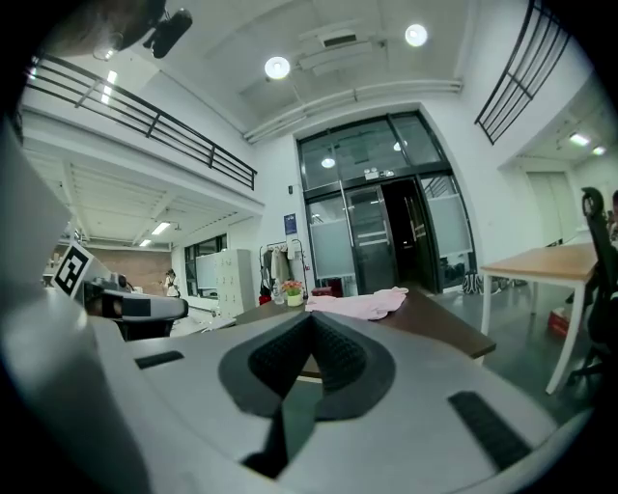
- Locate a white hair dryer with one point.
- Not in this picture.
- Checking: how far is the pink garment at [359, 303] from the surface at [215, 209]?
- ~3.92 metres.
